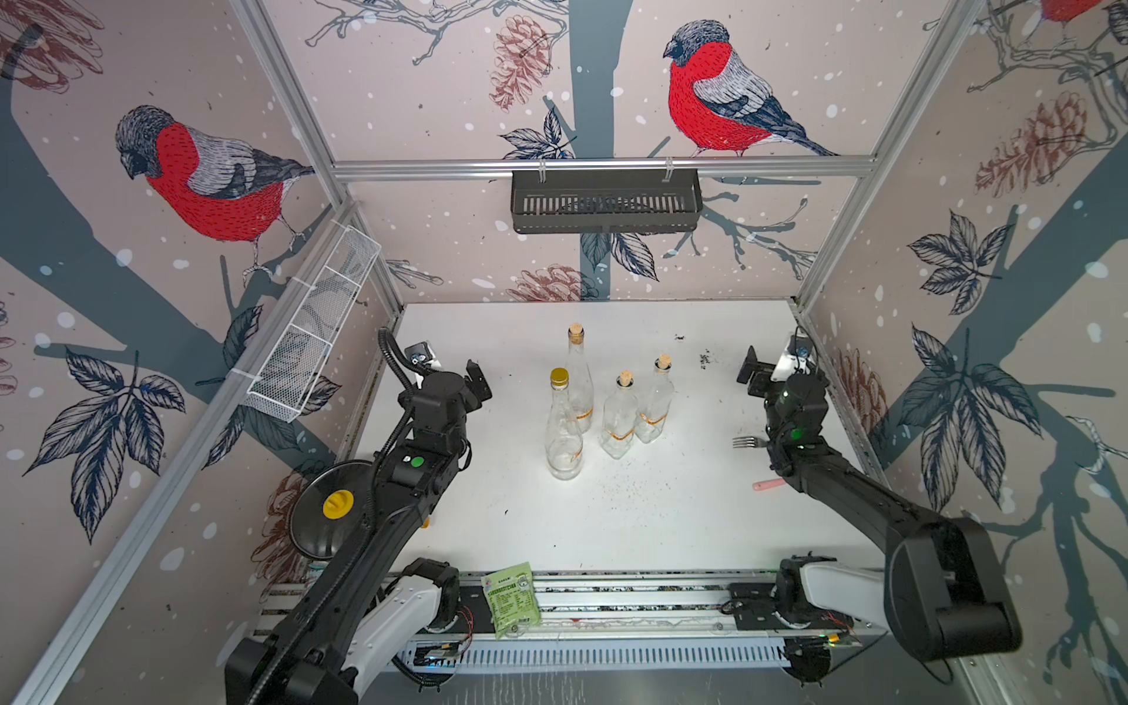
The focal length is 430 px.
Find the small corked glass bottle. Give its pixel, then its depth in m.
(617, 435), 0.850 m
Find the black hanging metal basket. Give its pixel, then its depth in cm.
(543, 201), 95.2 cm
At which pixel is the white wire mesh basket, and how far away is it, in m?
(279, 392), 0.728 m
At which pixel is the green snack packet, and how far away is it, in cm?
(512, 597), 74.8 cm
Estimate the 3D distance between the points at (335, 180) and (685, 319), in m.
0.94
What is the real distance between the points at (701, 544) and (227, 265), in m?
0.97
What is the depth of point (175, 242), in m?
0.62
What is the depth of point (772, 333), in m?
1.17
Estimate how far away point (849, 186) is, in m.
1.00
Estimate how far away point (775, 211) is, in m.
1.06
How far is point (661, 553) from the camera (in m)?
0.82
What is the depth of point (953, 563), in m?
0.46
